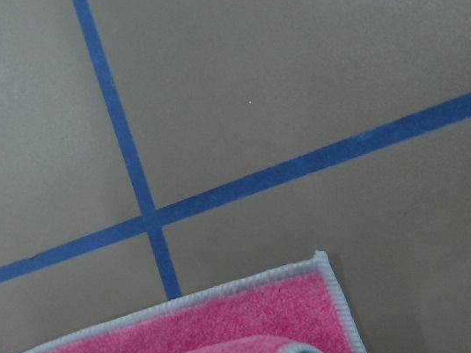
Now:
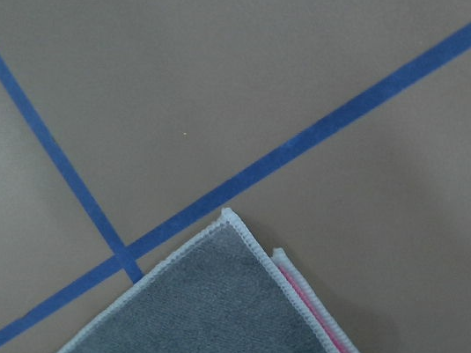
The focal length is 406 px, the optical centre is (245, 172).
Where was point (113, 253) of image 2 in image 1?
[140, 214]
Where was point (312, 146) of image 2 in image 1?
[388, 145]
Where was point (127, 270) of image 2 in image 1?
[150, 235]
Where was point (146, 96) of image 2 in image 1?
[219, 55]
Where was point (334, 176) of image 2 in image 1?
[405, 184]
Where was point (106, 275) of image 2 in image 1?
[127, 235]
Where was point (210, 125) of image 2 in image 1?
[280, 99]
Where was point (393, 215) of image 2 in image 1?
[463, 243]
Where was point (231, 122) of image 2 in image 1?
[303, 101]
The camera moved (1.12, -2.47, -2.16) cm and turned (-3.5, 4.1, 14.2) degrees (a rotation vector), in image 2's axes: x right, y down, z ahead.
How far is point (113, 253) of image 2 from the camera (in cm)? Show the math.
In image 1: (140, 214)
Lens distortion: small
With the camera's turn undone = (140, 214) rotated by (3.5, -4.1, -14.2) degrees = (120, 218)
Shift in y = 218 - 253 = -35 px
Pixels from centre = 218 - 172 = 46 px
Depth = (focal length * move down - pixels from centre * move ahead) / shift = (406 * (-2.47) - 46 * (-2.16)) / (-35) = (-1002.82 - (-99.36)) / (-35) = -903.46 / (-35) = 25.8 cm
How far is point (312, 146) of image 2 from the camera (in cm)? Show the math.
In image 1: (388, 145)
Lens distortion: small
With the camera's turn undone = (388, 145) rotated by (3.5, -4.1, -14.2) degrees = (344, 91)
Shift in y = 91 - 146 = -55 px
Pixels from centre = 91 - 172 = -81 px
Depth = (focal length * move down - pixels from centre * move ahead) / shift = (406 * (-2.47) - (-81) * (-2.16)) / (-55) = (-1002.82 - 174.96) / (-55) = -1177.78 / (-55) = 21.4 cm
